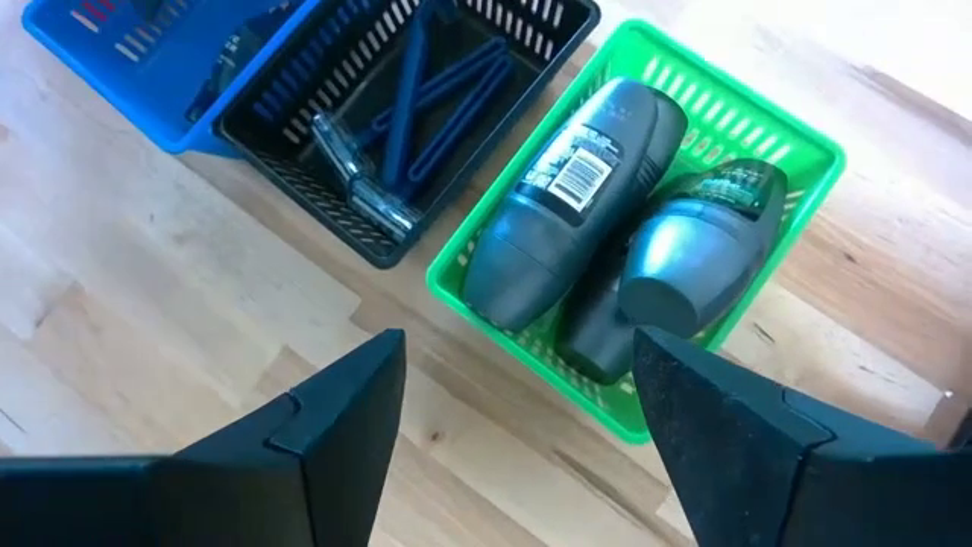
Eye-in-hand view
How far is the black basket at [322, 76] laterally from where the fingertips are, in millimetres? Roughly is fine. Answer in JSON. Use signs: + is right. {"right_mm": -98}
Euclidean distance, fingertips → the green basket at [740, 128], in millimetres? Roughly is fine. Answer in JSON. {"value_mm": 183}
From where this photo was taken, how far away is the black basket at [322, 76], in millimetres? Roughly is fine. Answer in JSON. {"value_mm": 262}
